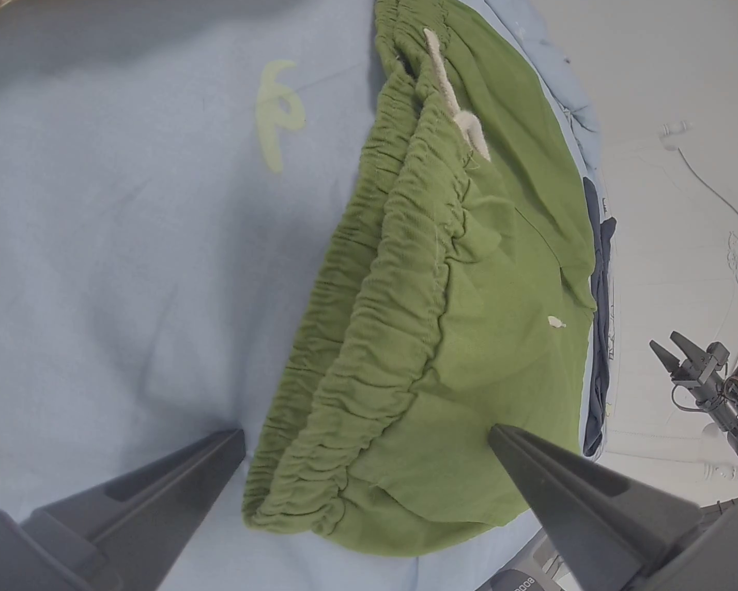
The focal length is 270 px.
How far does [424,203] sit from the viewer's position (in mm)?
84

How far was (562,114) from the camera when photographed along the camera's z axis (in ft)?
1.890

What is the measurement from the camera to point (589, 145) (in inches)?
26.21

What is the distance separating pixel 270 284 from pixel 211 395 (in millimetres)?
39

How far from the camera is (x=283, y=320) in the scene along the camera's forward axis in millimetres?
86

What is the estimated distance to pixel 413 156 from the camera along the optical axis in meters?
0.086

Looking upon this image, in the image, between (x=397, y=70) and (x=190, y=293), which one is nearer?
(x=190, y=293)

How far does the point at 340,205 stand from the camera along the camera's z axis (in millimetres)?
103

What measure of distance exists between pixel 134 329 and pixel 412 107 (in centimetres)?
12.9

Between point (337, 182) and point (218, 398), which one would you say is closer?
point (218, 398)

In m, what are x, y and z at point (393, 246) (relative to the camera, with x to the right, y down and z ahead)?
(0.007, -0.015, 0.080)

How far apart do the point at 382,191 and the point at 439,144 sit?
28mm

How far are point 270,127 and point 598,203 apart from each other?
83.8 cm

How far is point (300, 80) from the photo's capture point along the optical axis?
93 millimetres

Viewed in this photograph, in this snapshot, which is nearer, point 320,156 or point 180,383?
point 180,383

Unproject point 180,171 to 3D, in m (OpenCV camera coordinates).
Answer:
(-0.057, -0.038, 0.067)

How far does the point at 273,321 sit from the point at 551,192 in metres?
0.227

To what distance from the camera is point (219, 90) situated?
73 mm

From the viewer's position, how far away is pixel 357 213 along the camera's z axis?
0.092 meters

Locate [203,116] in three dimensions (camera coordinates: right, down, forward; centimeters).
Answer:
(-5.5, -6.1, 7.0)
